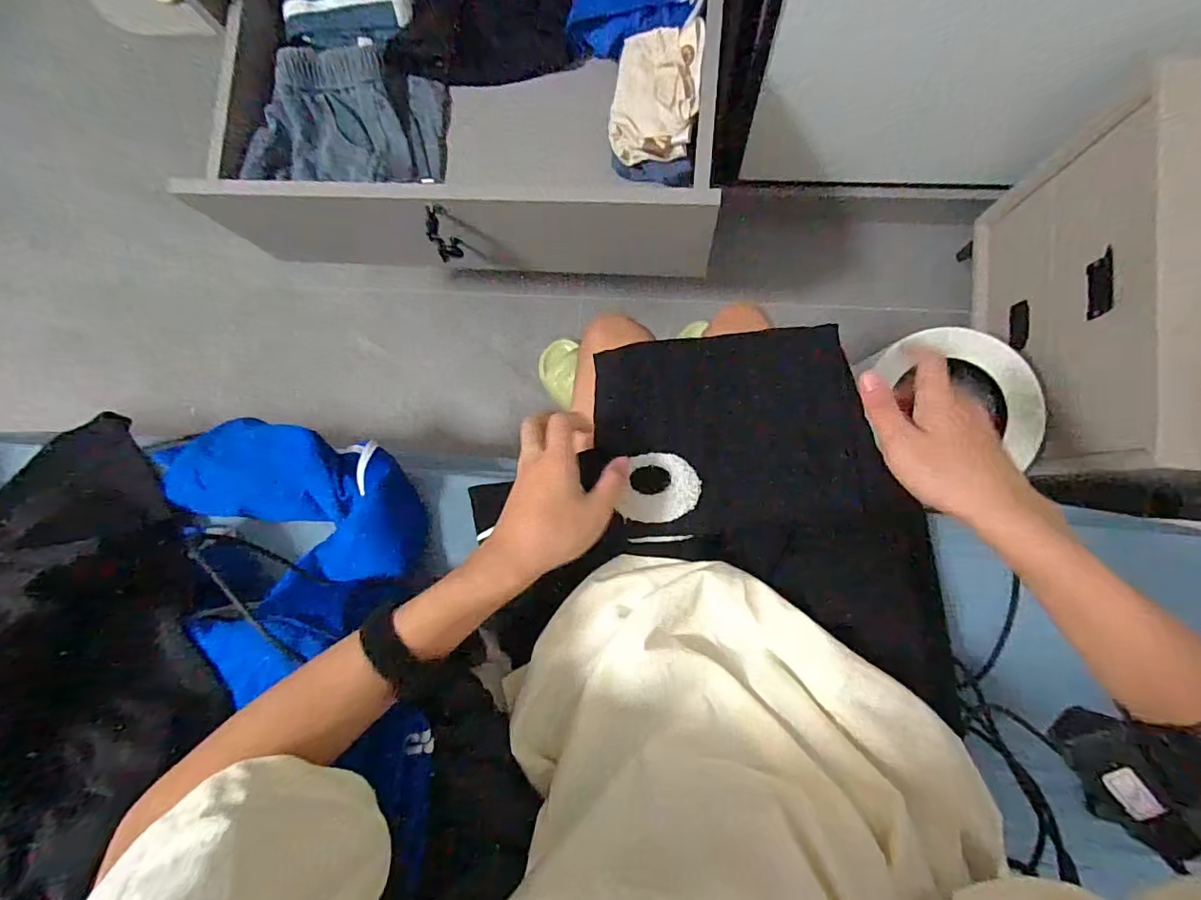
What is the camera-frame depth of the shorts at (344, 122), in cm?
75.5
